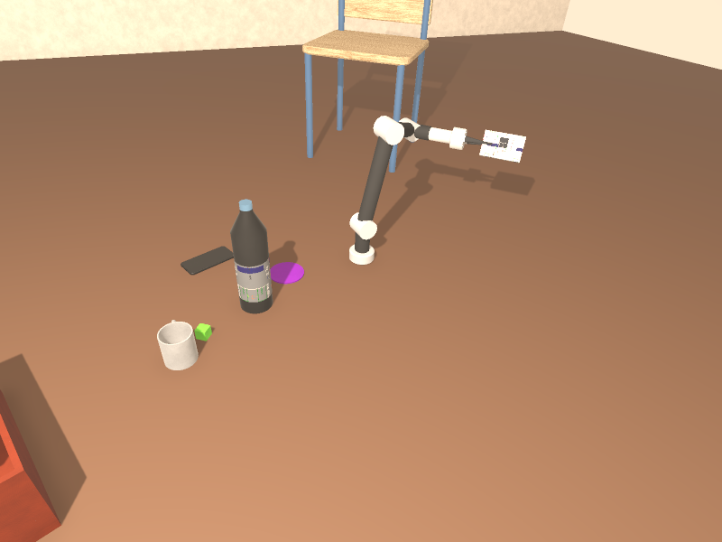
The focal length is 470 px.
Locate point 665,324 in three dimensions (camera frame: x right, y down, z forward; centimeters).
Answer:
(83.9, 14.8, 130.5)

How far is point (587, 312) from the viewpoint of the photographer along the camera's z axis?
52.51 inches

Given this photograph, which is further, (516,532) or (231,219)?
(231,219)

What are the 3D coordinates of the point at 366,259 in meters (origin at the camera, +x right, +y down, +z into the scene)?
(0.018, -0.035, 1.458)

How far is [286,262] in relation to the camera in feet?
4.778

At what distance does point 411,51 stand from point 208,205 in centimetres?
98.2

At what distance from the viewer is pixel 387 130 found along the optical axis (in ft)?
4.085

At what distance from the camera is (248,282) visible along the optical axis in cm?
120.4

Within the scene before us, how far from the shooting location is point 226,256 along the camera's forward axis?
1459 mm

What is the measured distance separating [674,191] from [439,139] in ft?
3.847

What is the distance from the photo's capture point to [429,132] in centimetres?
153.9

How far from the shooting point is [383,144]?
1283 millimetres

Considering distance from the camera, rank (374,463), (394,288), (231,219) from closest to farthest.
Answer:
(374,463), (394,288), (231,219)

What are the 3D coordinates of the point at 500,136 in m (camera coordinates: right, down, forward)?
(0.431, -0.414, 1.463)

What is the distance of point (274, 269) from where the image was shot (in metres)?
1.424

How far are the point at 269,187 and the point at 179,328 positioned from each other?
0.882m

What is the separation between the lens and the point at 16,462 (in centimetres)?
72.1

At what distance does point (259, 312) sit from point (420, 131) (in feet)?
2.561

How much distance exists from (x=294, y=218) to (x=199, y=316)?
56.4cm

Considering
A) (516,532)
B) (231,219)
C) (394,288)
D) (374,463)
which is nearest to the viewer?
(516,532)

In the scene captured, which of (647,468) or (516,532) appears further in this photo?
(647,468)

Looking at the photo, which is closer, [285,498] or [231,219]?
[285,498]

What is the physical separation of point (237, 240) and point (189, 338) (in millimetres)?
252
